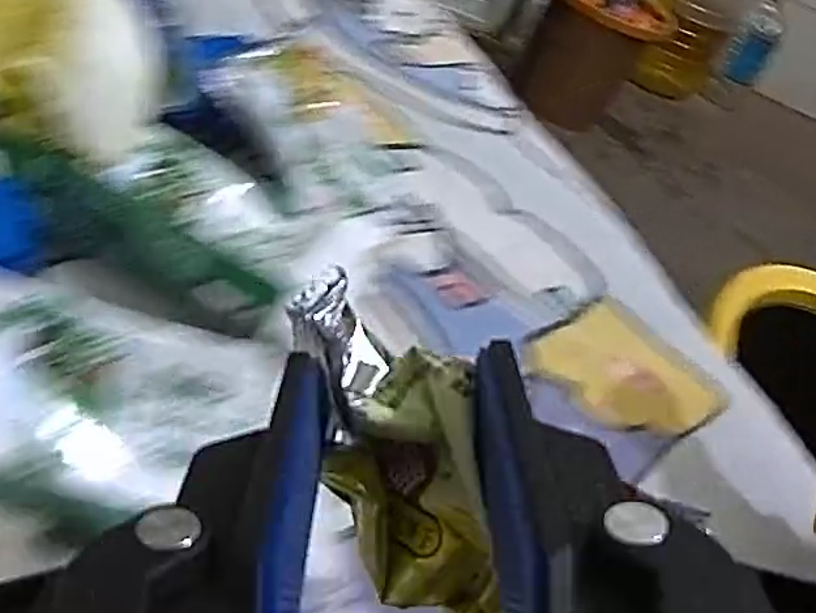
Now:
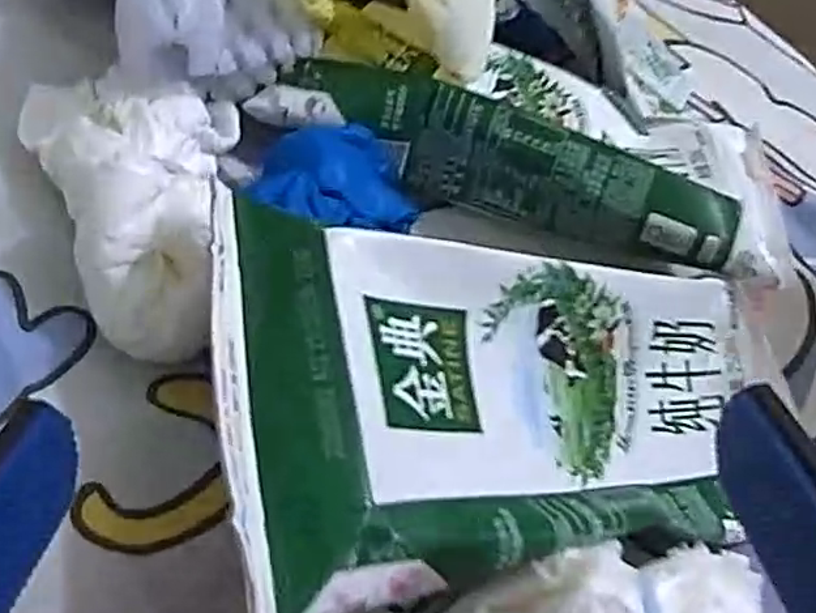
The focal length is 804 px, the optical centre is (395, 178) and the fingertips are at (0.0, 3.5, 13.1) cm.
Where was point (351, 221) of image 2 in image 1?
out of view
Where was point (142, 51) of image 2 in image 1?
out of view
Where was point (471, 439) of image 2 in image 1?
out of view
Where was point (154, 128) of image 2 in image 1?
out of view
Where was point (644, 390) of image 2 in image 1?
[141, 418]
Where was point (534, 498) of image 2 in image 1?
out of view
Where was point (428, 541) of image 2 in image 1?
out of view
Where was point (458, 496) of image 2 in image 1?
out of view
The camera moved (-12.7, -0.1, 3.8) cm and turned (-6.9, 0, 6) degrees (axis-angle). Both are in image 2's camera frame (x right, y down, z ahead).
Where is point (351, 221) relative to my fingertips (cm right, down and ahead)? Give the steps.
Match in image 1: out of view, so can't triangulate
Estimated depth: about 19.5 cm
Right of the camera = (x - centre x) * depth / focal length = (351 - 395) * 19.5 / 804 = -1.1 cm
Down from the camera = (y - centre y) * depth / focal length = (221 - 178) * 19.5 / 804 = 1.0 cm
From the fingertips = (right, down, depth) - fingertips = (-1.1, 1.0, 19.5) - (0.0, 3.5, 13.1) = (-1.1, -2.5, 6.4) cm
Is that point where the fingertips would close? no
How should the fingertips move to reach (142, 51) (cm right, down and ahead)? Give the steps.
Match in image 1: out of view, so can't triangulate
Estimated depth: about 18.8 cm
Right of the camera: about -6.2 cm
Down from the camera: about -3.1 cm
From the fingertips = (right, down, depth) - fingertips = (-6.2, -3.1, 18.8) - (0.0, 3.5, 13.1) = (-6.2, -6.6, 5.7) cm
Is that point where the fingertips would close? no
